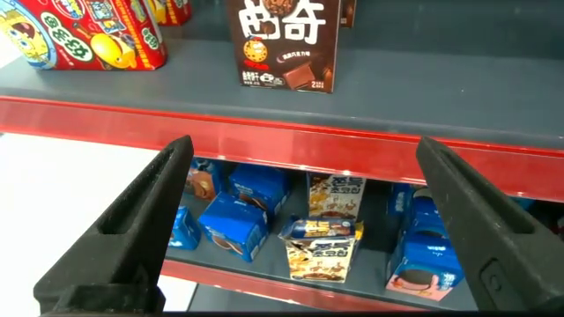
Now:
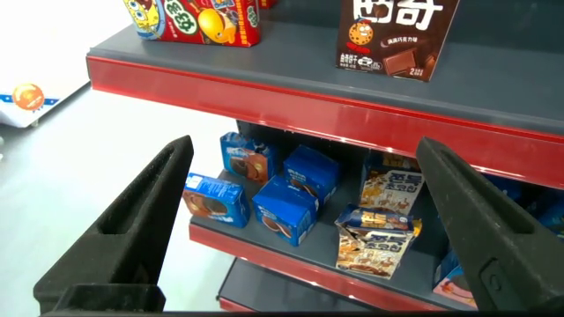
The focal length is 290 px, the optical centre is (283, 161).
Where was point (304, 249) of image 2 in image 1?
[257, 264]
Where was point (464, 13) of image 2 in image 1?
[372, 18]
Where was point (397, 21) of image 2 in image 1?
[287, 37]
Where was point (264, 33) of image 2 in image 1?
[171, 52]
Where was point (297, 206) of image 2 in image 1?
[244, 222]
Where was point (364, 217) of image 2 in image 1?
[307, 227]
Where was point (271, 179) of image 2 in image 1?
[217, 196]
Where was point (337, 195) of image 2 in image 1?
[289, 203]
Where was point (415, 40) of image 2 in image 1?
[308, 54]
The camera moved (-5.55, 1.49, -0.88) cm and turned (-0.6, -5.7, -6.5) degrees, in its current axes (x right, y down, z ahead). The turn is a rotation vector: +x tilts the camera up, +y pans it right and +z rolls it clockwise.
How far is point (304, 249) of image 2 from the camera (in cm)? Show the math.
Match in image 1: (257, 264)
Lens distortion: small
Without the rotation = (257, 264) rotated by (0.6, 5.7, 6.5) degrees = (275, 258)
Disparity in x = 275 - 304 = -29 px
Pixels from centre = 275 - 283 = -8 px
Depth = (focal length * move right - pixels from centre * move ahead) / disparity = (290 * (-5.55) - (-8) * (-0.88)) / (-29) = (-1609.5 - 7.04) / (-29) = -1616.54 / (-29) = 55.7 cm
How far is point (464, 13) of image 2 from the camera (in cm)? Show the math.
Match in image 1: (372, 18)
Lens distortion: small
Without the rotation = (372, 18) rotated by (0.6, 5.7, 6.5) degrees = (422, 22)
Disparity in x = 422 - 464 = -42 px
Pixels from centre = 422 - 283 = 139 px
Depth = (focal length * move right - pixels from centre * move ahead) / disparity = (290 * (-5.55) - 139 * (-0.88)) / (-42) = (-1609.5 - (-122.32)) / (-42) = -1487.18 / (-42) = 35.4 cm
